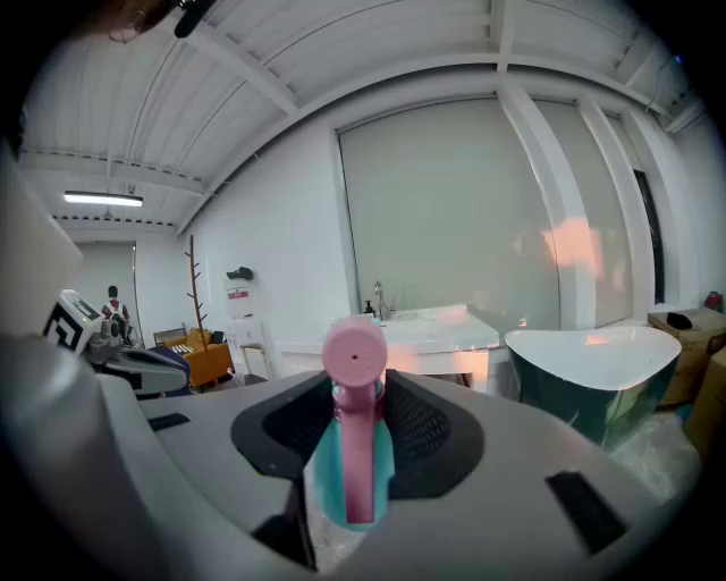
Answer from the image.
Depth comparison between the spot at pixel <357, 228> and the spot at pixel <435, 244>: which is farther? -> spot at pixel <357, 228>
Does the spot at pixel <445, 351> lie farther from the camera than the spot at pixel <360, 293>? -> no
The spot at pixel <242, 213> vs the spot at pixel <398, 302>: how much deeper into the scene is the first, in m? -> 0.46
